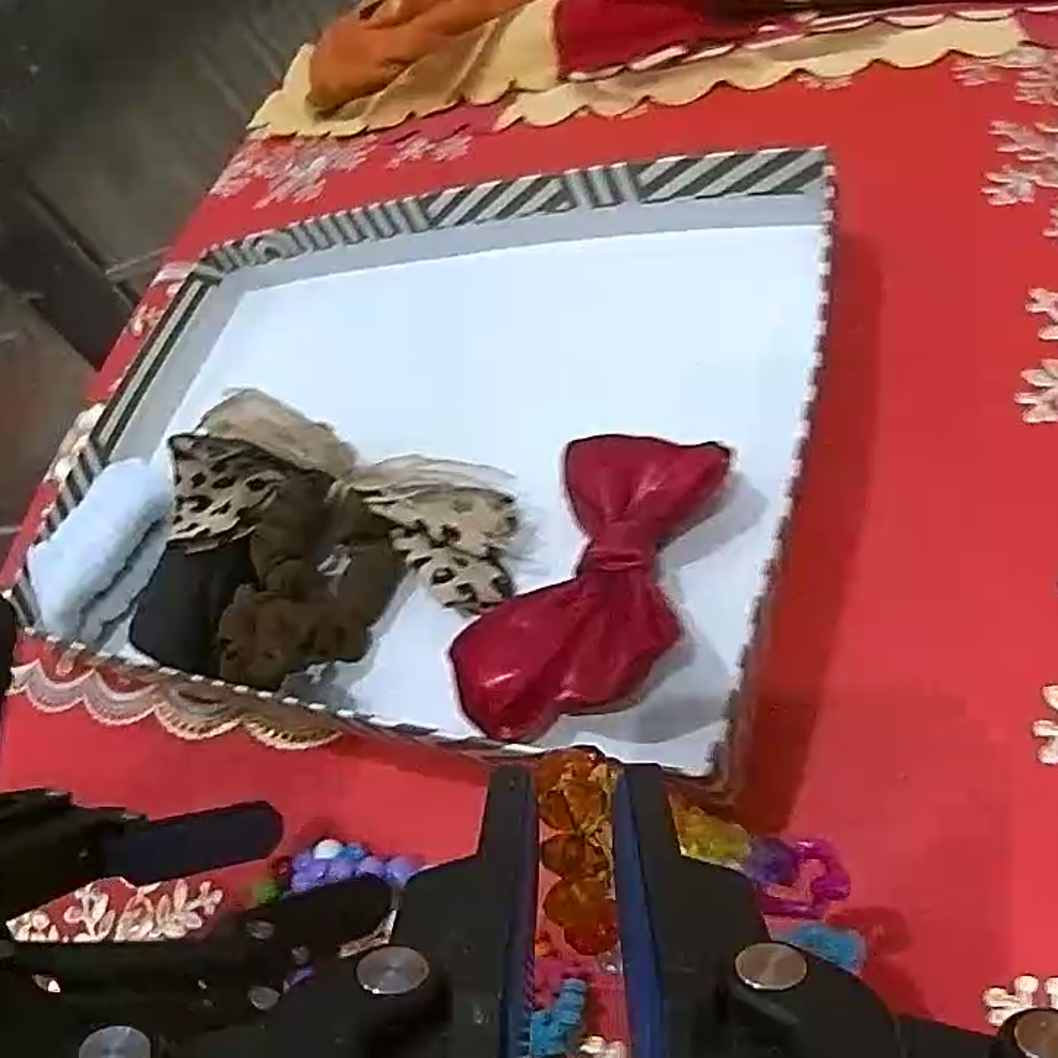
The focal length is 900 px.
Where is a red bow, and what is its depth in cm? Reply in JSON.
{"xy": [591, 586], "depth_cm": 25.6}
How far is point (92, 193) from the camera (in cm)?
101.5
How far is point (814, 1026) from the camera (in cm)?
6.7
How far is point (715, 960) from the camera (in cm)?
8.0
